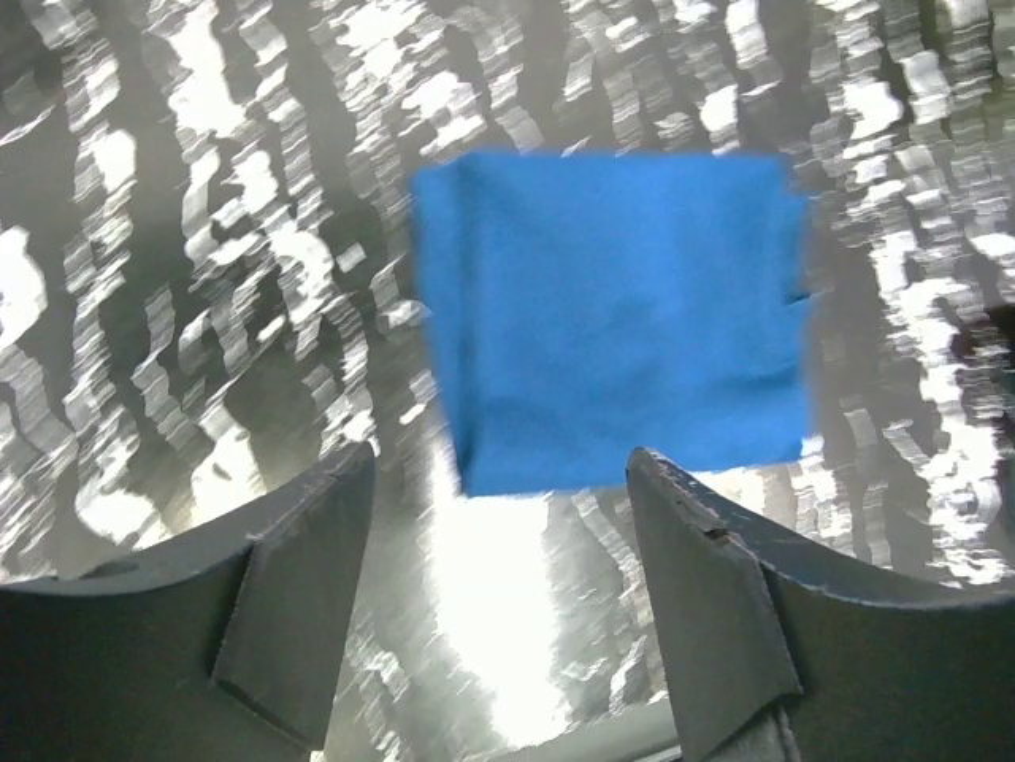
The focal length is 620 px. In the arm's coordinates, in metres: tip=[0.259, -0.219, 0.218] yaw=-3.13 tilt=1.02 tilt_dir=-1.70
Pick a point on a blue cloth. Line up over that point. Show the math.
Blue cloth: pixel (614, 300)
Spot straight below the gripper: (419, 469)
Offset right in the image ≈ 0.108 m
Offset up in the image ≈ 0.099 m
Image right, in the arm's axes = (cos(yaw), sin(yaw)) = (cos(-3.13), sin(-3.13)) = (-1.000, -0.012)
Image up, in the arm's axes = (-sin(yaw), cos(yaw)) = (0.012, -1.000)
Move = offset right × image right + offset up × image up = 0.108 × (-1.000, -0.012) + 0.099 × (0.012, -1.000) = (-0.107, -0.100) m
Target = tip + move = (0.259, -0.219) + (-0.107, -0.100) = (0.152, -0.319) m
Distance to move = √((-0.107)² + (-0.100)²) = 0.146 m
Lined up before moving (within 0.02 m)? 0.146 ≥ 0.02, so no
